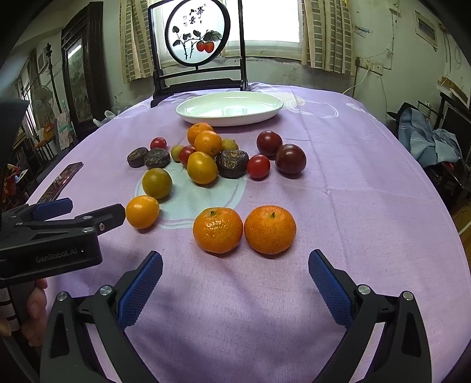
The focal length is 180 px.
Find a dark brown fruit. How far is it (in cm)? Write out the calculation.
Position in the image: (290, 161)
Endpoints: (275, 159), (306, 159)
Apparent size = 306 - 275 = 31 px
Actual size: about 3.9 cm
Distance = focal length * actual size / apparent size = 180 * 3.9 / 31 = 22.6 cm
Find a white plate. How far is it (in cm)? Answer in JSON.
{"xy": [223, 108], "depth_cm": 44.0}
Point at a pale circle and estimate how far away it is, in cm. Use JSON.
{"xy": [188, 198], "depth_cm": 20.9}
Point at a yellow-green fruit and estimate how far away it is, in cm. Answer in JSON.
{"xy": [157, 184], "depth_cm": 19.4}
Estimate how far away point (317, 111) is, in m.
0.40
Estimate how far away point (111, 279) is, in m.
0.14
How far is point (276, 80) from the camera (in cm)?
100.3
